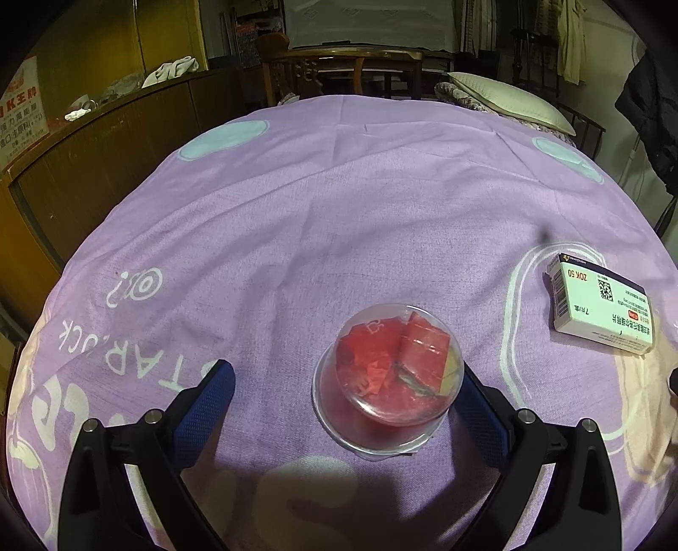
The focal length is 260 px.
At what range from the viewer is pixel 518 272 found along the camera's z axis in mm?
129

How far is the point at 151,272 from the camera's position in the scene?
0.15m

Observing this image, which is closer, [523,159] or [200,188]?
[200,188]

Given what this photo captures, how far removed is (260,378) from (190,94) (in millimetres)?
794

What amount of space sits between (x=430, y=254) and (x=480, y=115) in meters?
0.46

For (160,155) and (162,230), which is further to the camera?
(160,155)

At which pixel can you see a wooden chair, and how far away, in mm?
(308, 79), 738 mm

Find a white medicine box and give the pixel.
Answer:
(602, 307)

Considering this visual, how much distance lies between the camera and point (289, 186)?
0.646 feet

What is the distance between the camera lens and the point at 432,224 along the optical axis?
158mm

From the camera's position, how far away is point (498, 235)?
14.9cm

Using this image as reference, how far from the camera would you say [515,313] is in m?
0.11

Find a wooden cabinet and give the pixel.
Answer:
(106,170)

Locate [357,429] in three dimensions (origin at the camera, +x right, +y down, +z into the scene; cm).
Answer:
(0.5, 4.6, 7.7)

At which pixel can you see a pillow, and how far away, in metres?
(509, 102), 0.747 metres

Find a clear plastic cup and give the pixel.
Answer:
(388, 377)

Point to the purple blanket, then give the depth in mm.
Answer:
(339, 212), 171 mm

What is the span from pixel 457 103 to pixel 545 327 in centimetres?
123.7

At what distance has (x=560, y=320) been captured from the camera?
3.94 inches

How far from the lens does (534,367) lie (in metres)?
0.10

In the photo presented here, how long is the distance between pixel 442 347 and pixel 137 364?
5.83 inches

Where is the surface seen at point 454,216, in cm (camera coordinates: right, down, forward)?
(7.9, -5.0, 16.4)

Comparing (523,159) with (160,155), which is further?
(160,155)
